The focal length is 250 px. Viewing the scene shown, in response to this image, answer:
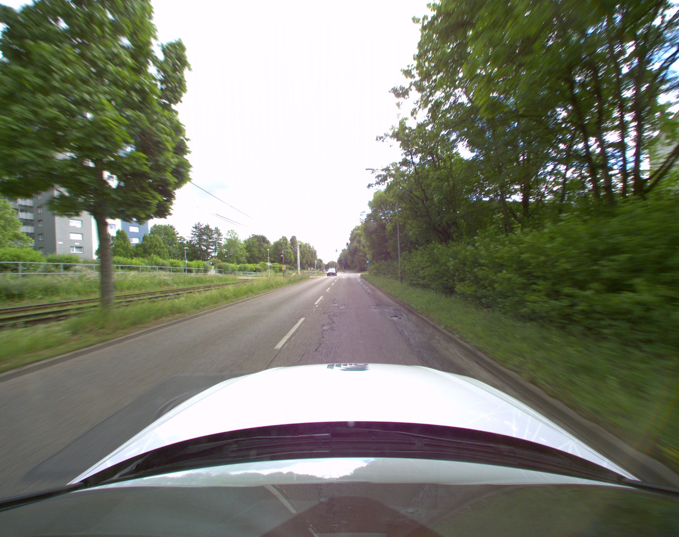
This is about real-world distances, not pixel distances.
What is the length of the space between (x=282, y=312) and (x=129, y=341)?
13.7ft

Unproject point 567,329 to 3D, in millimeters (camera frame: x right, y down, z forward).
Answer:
(4174, 1156, 4747)

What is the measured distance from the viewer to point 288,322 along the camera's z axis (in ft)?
24.0

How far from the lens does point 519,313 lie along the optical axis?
6100 mm

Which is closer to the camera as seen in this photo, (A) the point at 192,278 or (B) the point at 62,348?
(B) the point at 62,348

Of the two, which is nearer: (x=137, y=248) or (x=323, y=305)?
(x=323, y=305)

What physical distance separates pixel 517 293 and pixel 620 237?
196cm

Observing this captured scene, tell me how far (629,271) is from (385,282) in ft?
46.3

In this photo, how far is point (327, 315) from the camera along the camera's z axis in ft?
27.0

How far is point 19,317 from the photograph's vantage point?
8.01 meters

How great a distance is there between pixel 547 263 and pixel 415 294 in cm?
587

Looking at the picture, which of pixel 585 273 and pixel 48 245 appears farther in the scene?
pixel 48 245

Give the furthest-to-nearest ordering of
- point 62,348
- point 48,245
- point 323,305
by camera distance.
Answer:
point 48,245, point 323,305, point 62,348

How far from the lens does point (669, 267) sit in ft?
11.1

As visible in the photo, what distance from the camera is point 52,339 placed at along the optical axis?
4871 mm

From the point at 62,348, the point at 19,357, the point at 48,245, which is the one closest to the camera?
the point at 19,357

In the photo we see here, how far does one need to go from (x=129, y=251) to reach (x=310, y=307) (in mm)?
58664

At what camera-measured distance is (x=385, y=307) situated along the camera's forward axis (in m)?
10.2

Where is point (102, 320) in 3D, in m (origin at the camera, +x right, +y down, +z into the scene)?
(-6.03, 1.30, 6.33)

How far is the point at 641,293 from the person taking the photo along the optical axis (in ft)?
11.8

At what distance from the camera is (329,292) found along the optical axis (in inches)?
629

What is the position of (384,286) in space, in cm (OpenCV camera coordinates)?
(251, 121, 1569)

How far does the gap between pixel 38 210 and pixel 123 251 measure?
69.6ft
